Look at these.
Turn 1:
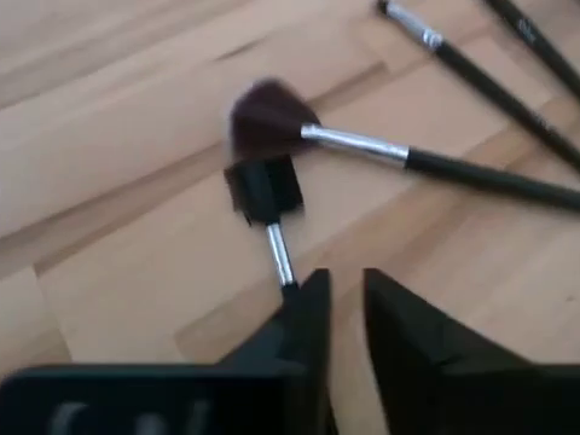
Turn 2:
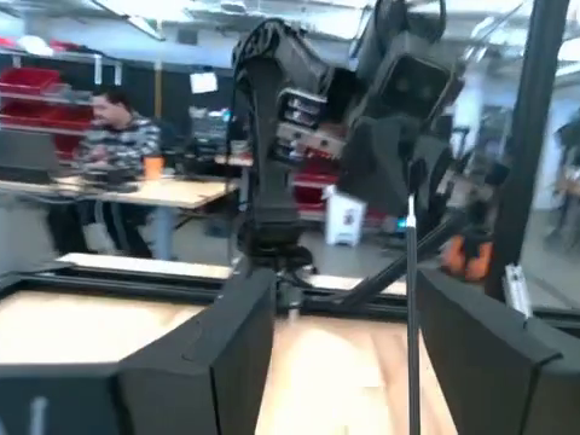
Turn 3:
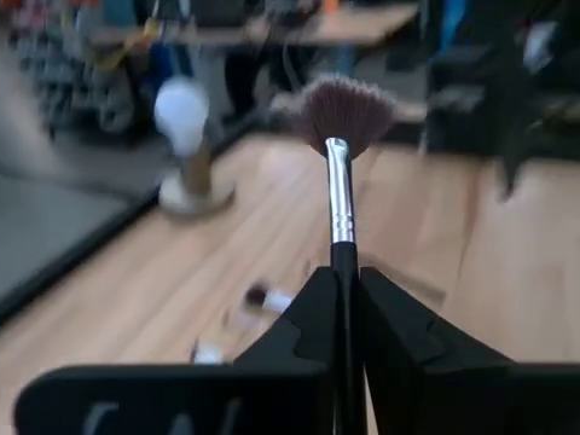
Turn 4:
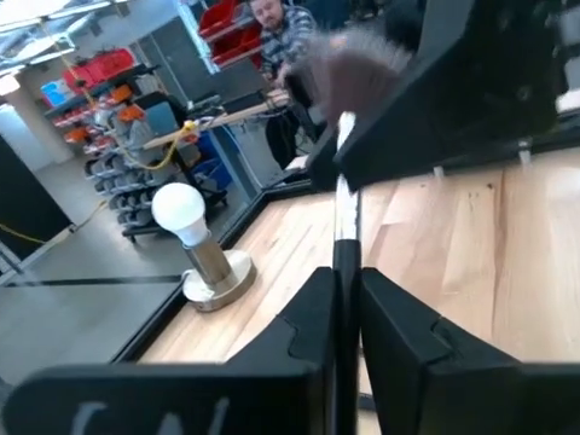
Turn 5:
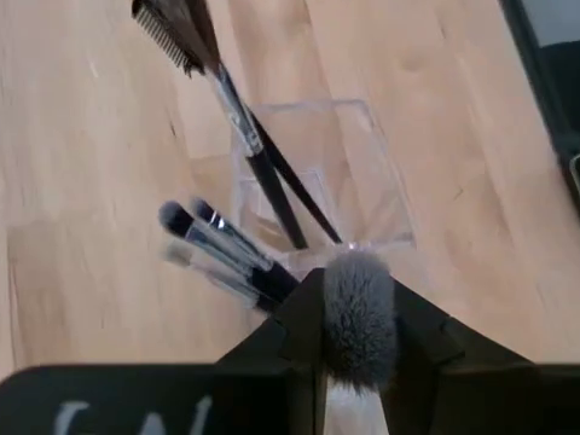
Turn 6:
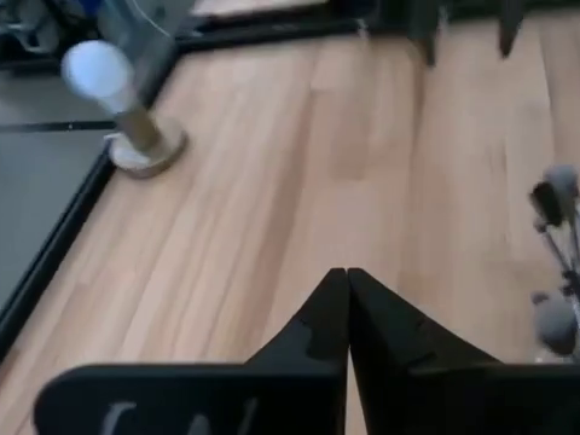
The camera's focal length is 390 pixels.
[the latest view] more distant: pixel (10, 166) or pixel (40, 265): pixel (10, 166)
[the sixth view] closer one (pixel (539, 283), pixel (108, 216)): pixel (539, 283)
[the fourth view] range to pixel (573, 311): 277 mm
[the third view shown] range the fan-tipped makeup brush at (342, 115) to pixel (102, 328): 334 mm
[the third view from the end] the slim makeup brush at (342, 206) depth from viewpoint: 112 mm
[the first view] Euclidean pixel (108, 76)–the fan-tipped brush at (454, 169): 142 mm
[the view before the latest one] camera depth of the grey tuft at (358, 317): 74 mm
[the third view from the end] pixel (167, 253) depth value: 3106 mm
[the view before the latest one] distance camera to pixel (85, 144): 209 mm
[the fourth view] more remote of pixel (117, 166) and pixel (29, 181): pixel (29, 181)
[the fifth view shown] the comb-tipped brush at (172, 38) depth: 110 mm
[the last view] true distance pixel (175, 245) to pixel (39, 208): 1928 mm
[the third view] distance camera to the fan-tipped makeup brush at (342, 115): 134 mm
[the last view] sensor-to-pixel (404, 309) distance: 77 mm
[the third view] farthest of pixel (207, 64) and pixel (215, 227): pixel (207, 64)
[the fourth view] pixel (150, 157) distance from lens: 2861 mm
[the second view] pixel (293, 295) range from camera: 591 mm
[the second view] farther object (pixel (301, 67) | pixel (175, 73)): pixel (175, 73)
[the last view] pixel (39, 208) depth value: 2003 mm
